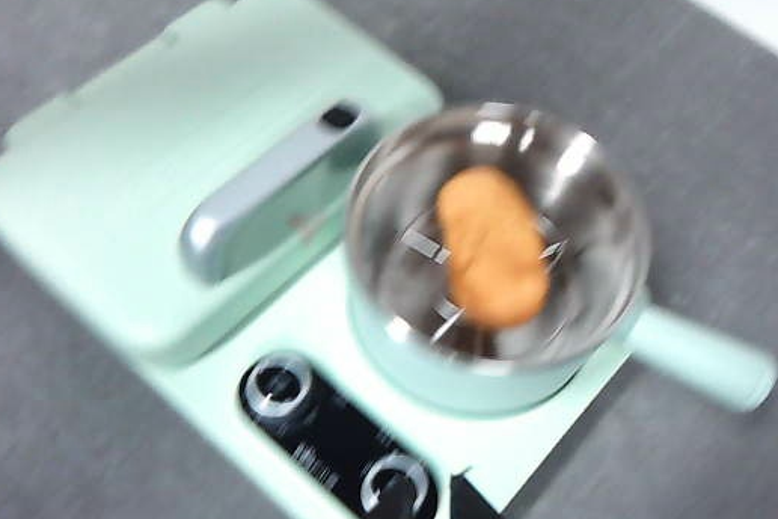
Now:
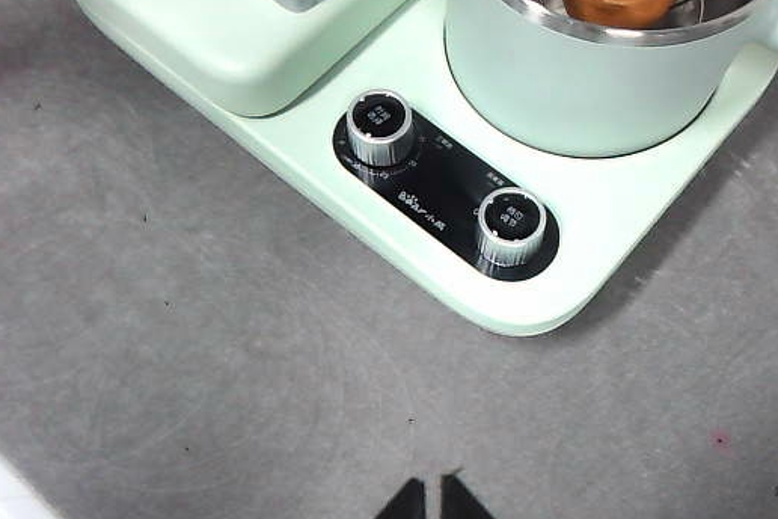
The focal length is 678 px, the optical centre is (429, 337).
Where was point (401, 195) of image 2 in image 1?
[299, 446]
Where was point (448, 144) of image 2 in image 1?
[342, 404]
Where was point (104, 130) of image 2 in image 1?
[23, 343]
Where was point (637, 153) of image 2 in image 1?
[514, 413]
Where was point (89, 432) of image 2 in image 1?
out of view
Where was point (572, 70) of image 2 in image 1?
[447, 373]
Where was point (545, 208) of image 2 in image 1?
[428, 475]
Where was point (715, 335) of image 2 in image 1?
out of view
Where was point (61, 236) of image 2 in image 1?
out of view
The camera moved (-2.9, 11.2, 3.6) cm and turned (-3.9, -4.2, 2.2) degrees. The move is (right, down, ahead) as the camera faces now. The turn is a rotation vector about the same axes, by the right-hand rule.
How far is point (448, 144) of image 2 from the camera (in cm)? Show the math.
In image 1: (342, 404)
Lens distortion: small
Without the rotation = (342, 404) rotated by (3.9, 4.2, -2.2) degrees = (394, 360)
Disparity in y = 360 − 144 = 216 px
Pixels from centre = 360 − 337 = 23 px
Depth = (focal length × move down − pixels from centre × move ahead) ÷ disparity = (678 × 11.2 − 23 × 3.6) ÷ 216 = (7593.6 − 82.8) ÷ 216 = 7510.8 ÷ 216 = 34.8 cm
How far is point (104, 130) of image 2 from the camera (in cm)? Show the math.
In image 1: (23, 343)
Lens distortion: small
Without the rotation = (23, 343) rotated by (3.9, 4.2, -2.2) degrees = (87, 312)
Disparity in y = 312 − 130 = 182 px
Pixels from centre = 312 − 337 = -25 px
Depth = (focal length × move down − pixels from centre × move ahead) ÷ disparity = (678 × 11.2 − (-25) × 3.6) ÷ 182 = (7593.6 − (-90)) ÷ 182 = 7683.6 ÷ 182 = 42.2 cm
